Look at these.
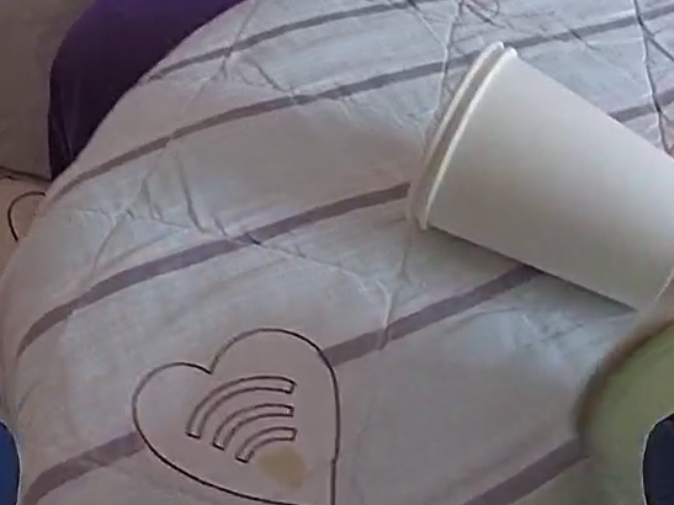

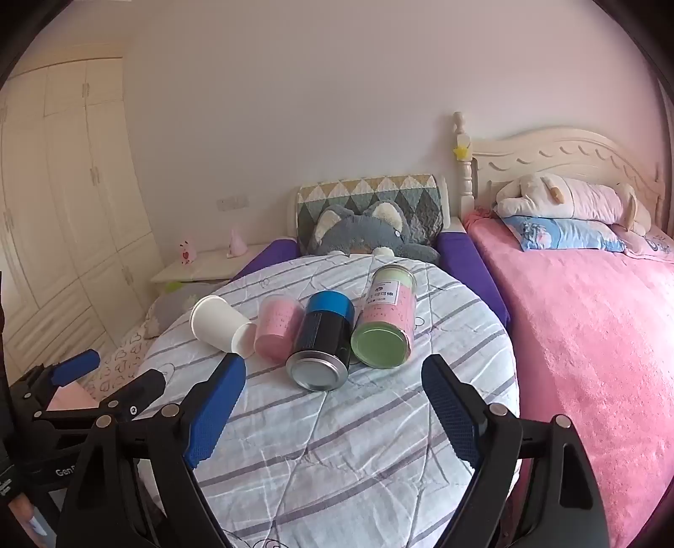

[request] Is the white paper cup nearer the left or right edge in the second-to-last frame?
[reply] right
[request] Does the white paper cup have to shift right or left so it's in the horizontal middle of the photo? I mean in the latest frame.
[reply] right
